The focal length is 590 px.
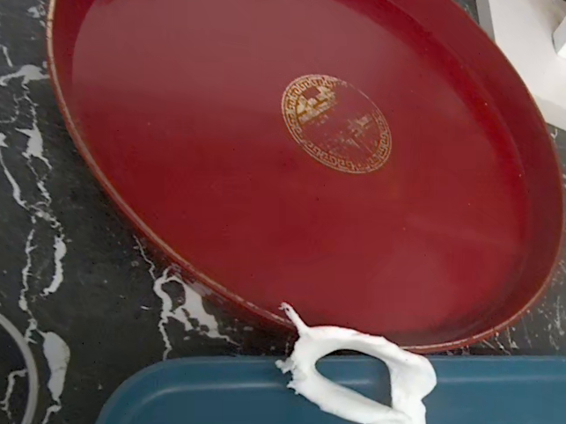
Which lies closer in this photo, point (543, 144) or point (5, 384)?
point (5, 384)

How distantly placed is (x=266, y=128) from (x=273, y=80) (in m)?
0.037

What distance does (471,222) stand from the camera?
0.361 metres

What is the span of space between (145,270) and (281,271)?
6.2cm

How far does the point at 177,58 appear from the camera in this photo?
359 mm

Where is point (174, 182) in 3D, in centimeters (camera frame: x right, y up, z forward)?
(-4.9, 1.1, 31.0)

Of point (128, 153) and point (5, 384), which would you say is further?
point (128, 153)

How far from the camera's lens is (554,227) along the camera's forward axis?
1.162 feet

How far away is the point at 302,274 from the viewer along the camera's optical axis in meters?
0.301

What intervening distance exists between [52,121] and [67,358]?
0.114 meters

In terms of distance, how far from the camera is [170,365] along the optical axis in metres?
0.246

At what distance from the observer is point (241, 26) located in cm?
39.2

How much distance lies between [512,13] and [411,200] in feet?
0.785

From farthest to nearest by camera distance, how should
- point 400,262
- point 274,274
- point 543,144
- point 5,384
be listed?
point 543,144 > point 400,262 > point 274,274 > point 5,384

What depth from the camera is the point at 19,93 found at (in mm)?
319

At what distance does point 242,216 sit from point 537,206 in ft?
0.654

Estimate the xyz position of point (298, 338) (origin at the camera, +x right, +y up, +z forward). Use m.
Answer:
(0.008, -0.054, 0.267)

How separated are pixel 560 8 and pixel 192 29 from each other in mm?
350

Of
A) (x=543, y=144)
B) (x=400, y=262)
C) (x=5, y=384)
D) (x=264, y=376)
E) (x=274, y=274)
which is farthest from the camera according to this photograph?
(x=543, y=144)

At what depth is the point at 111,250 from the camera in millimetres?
283

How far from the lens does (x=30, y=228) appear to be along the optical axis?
27.9 cm

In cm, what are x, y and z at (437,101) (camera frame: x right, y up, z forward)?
(10.9, 7.1, 41.8)

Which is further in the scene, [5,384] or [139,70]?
[139,70]
